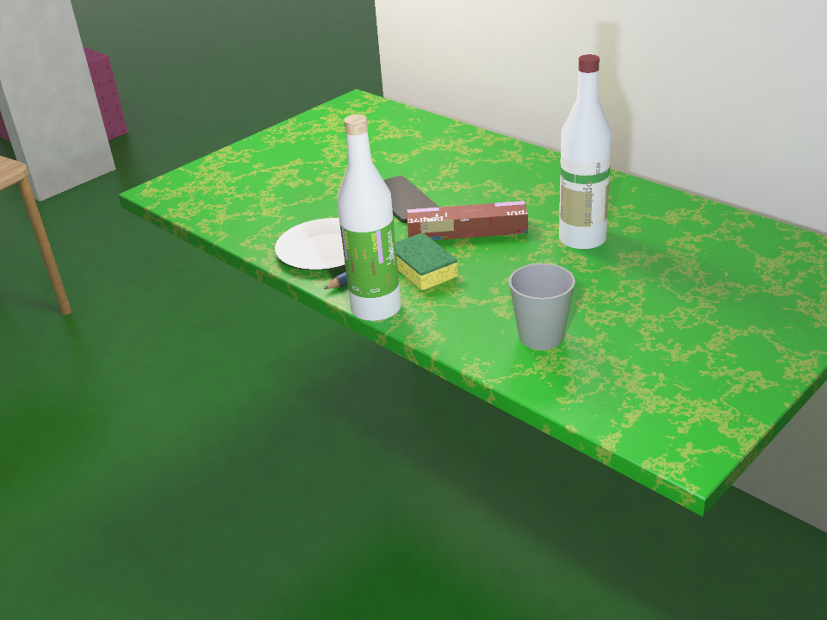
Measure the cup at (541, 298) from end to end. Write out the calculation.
Physical size ≈ 11.9 cm
Opposite edges: (541, 263), (541, 349)
Apparent size = 349 − 263 = 86 px
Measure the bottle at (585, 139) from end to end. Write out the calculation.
Physical size ≈ 30.6 cm
Opposite edges: (583, 248), (588, 54)
Apparent size = √((588 − 583)² + (248 − 54)²) = 194 px
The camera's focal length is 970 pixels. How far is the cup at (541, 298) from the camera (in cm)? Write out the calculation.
Depth = focal length × physical size ÷ apparent size = 970 × 11.9 ÷ 86 = 134.2 cm
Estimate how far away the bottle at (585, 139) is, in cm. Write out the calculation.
Depth = focal length × physical size ÷ apparent size = 970 × 30.6 ÷ 194 = 153.0 cm
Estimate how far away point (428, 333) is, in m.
1.38
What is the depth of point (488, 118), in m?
2.05
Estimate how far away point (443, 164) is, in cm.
182.5
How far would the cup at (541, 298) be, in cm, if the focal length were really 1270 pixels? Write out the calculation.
Depth = focal length × physical size ÷ apparent size = 1270 × 11.9 ÷ 86 = 175.7 cm
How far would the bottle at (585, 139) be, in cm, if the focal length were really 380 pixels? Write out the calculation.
Depth = focal length × physical size ÷ apparent size = 380 × 30.6 ÷ 194 = 59.9 cm
